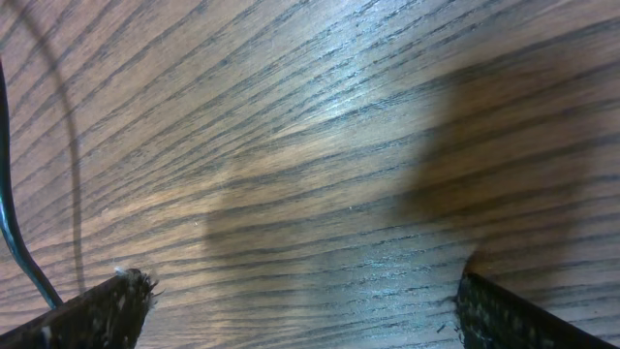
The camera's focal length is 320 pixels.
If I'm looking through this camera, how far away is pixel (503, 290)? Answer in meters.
0.080 meters

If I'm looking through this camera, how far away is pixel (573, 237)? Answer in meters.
0.082 meters

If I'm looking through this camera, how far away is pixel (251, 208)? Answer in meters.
0.113 meters

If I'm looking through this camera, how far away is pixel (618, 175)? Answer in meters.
0.075 meters

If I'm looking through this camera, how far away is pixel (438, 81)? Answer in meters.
0.082 meters

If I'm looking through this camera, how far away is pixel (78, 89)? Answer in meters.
0.123 meters

